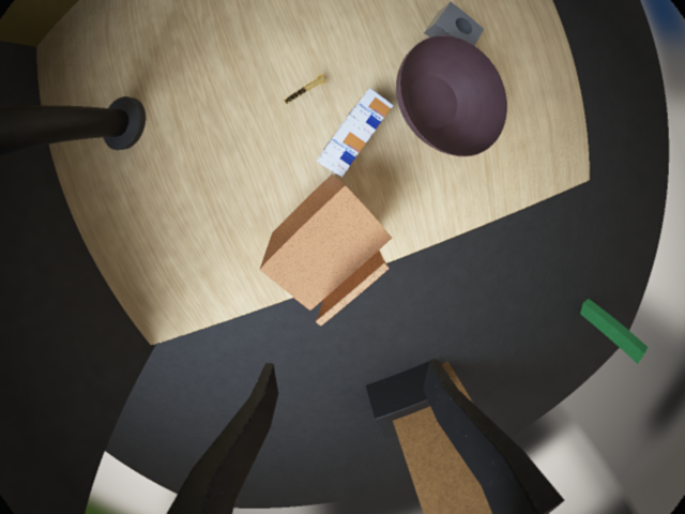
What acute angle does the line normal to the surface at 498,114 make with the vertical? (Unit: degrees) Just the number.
78
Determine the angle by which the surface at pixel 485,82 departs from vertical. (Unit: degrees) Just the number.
23
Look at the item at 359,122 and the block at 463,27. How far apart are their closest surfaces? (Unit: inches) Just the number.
6.4
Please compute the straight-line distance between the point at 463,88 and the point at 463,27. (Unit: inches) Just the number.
4.5
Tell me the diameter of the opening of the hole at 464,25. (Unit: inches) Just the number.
1.2
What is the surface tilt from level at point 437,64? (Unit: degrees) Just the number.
48
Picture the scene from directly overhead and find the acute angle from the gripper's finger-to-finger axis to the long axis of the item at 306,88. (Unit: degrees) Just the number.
34
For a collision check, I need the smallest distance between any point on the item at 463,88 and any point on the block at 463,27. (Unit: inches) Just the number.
0.8
